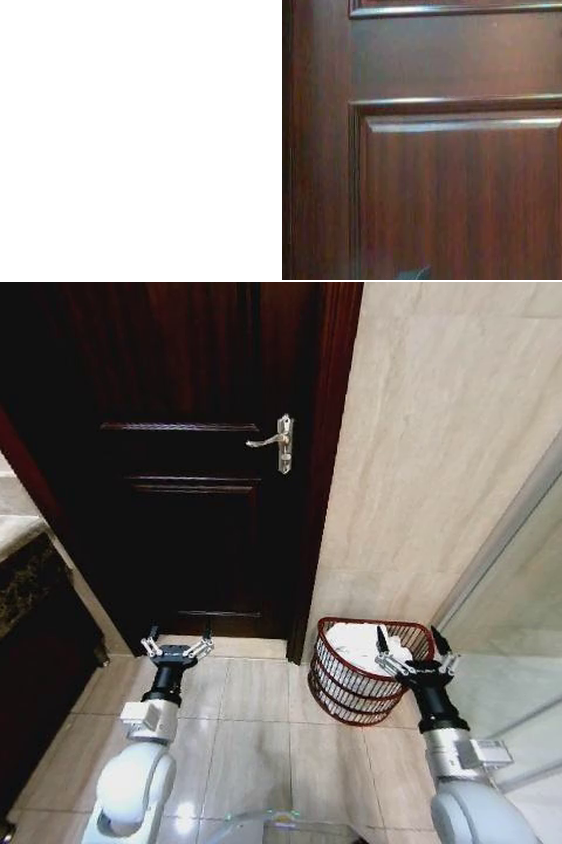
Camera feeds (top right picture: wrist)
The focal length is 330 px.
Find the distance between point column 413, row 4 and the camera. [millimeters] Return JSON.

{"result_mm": 656}

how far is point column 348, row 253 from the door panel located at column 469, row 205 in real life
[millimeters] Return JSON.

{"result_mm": 238}

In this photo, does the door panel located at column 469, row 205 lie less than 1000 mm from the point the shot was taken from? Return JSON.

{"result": true}

